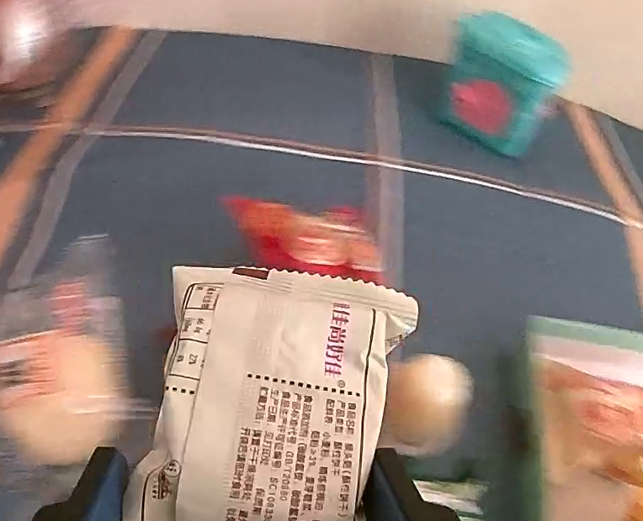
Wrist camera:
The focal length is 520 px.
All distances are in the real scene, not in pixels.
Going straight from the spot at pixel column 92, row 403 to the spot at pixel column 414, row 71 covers 0.38 metres.
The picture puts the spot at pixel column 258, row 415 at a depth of 0.11 metres.
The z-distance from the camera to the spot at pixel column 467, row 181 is 0.34 metres.
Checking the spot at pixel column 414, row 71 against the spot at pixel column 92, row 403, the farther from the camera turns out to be the spot at pixel column 414, row 71.
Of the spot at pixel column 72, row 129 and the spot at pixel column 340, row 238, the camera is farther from the spot at pixel column 72, row 129.
